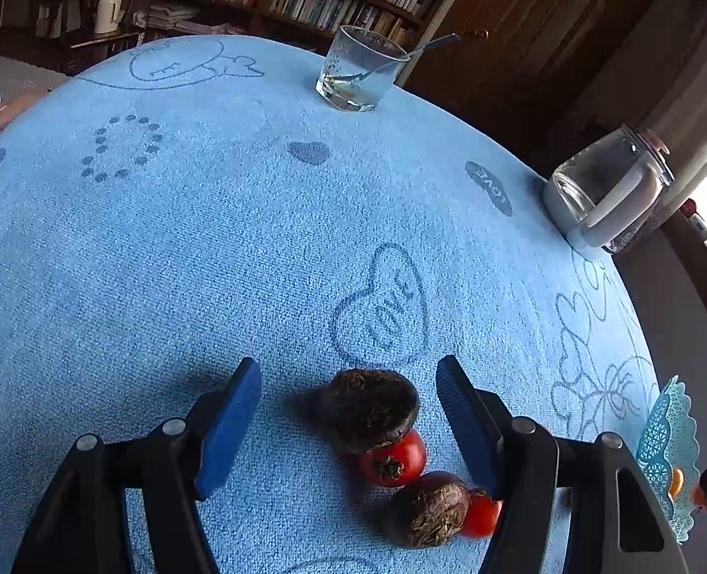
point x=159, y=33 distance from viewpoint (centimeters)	122.3
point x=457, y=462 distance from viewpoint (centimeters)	14.4
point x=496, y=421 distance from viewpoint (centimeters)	7.9
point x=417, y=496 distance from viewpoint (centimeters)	10.1
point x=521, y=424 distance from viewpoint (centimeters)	7.5
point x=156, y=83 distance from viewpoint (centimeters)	18.5
